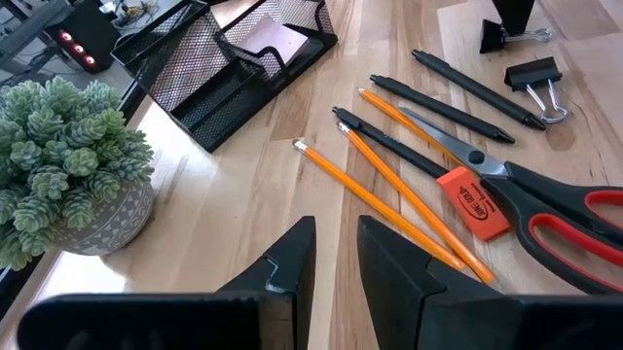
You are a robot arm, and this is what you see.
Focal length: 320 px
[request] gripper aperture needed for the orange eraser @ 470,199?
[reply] 2.1 centimetres
